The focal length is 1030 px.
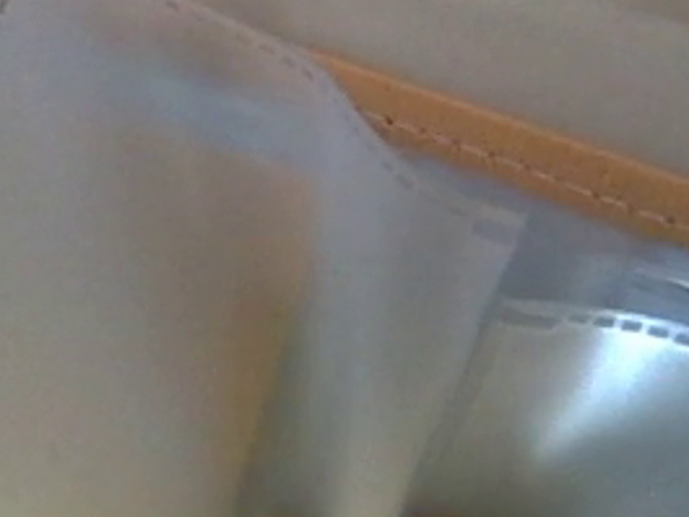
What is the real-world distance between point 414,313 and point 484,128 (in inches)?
0.65

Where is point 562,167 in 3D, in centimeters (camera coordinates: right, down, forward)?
(1.8, -0.8, 8.3)

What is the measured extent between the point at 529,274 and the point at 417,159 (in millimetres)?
14

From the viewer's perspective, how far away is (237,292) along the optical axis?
9.0cm

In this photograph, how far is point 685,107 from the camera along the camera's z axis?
8.2 centimetres

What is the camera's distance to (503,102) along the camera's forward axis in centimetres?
8.6

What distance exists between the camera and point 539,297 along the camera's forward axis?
8.1cm

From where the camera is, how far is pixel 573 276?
0.080 m

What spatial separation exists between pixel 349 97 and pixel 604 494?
39 mm

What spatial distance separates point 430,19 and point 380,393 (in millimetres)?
32

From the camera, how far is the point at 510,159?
0.276 feet

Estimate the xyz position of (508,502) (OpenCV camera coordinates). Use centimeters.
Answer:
(1.3, 2.0, 8.5)

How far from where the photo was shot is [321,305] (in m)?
0.087

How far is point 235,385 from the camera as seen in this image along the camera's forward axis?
0.092m

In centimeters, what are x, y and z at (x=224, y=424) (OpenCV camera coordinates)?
(-1.1, 1.5, 9.3)

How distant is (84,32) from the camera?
9.1cm
